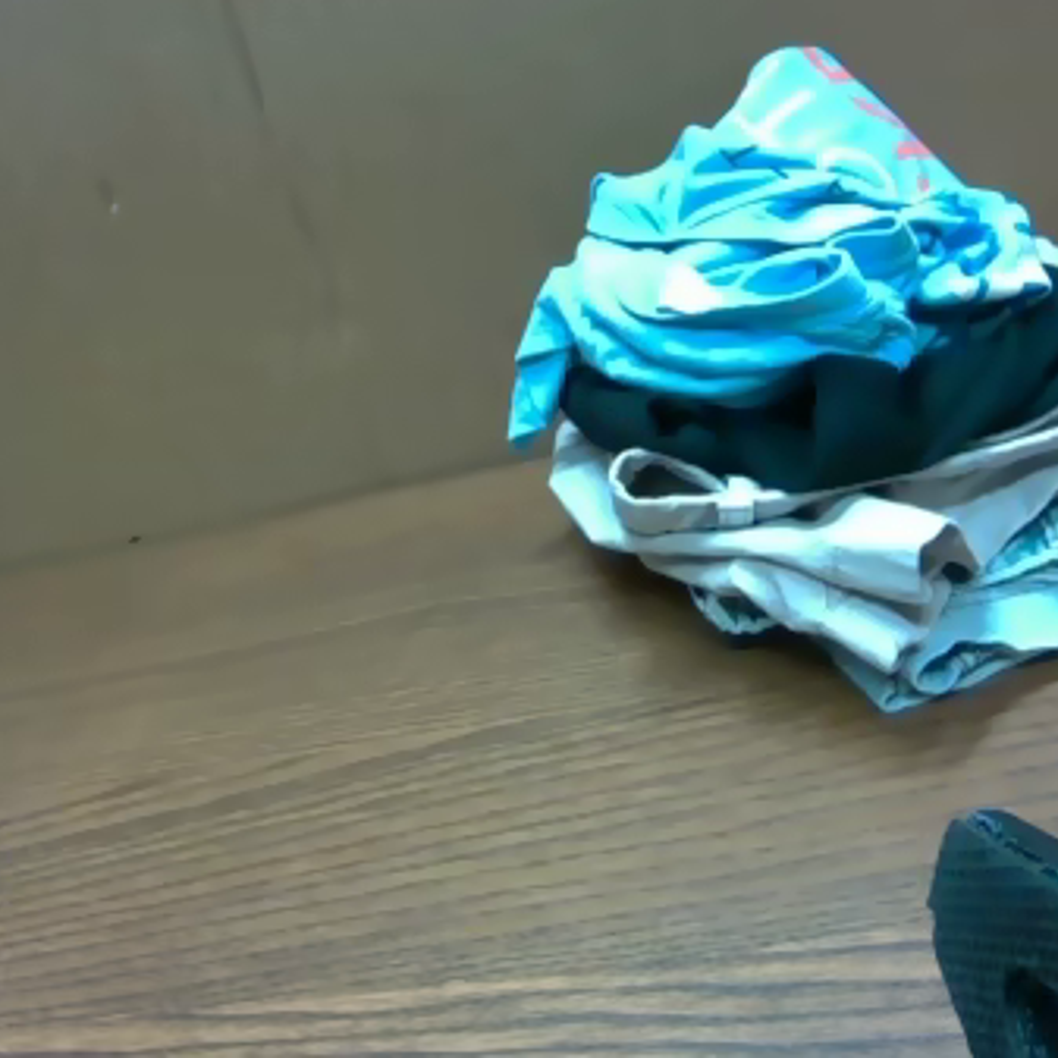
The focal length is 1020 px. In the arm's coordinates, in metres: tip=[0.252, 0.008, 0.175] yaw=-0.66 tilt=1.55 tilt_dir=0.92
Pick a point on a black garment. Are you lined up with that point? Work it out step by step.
Black garment: pixel (864, 419)
Going straight down, the gripper lands: below the picture
Error right in the picture ≈ 0.118 m
Error up in the picture ≈ 0.249 m
Picture right, in the arm's axes = (cos(yaw), sin(yaw)) = (cos(-0.66), sin(-0.66)) = (0.790, -0.613)
Picture up, in the arm's axes = (-sin(yaw), cos(yaw)) = (0.613, 0.790)
Move = error right × picture right + error up × picture up = 0.118 × (0.790, -0.613) + 0.249 × (0.613, 0.790) = (0.246, 0.124) m
Goal = tip + move = (0.252, 0.008) + (0.246, 0.124) = (0.498, 0.132) m
Distance to move = √(0.246² + 0.124²) = 0.275 m
Lined up (within 0.02 m)? 0.275 ≥ 0.02, so no
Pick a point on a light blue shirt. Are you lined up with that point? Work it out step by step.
Light blue shirt: pixel (767, 252)
Going straight down, the gripper lands: below the picture
Error right in the picture ≈ 0.110 m
Error up in the picture ≈ 0.322 m
Picture right, in the arm's axes = (cos(yaw), sin(yaw)) = (cos(-0.66), sin(-0.66)) = (0.790, -0.613)
Picture up, in the arm's axes = (-sin(yaw), cos(yaw)) = (0.613, 0.790)
Move = error right × picture right + error up × picture up = 0.110 × (0.790, -0.613) + 0.322 × (0.613, 0.790) = (0.284, 0.187) m
Goal = tip + move = (0.252, 0.008) + (0.284, 0.187) = (0.536, 0.195) m
Distance to move = √(0.284² + 0.187²) = 0.340 m
Lined up (within 0.02 m)? 0.340 ≥ 0.02, so no
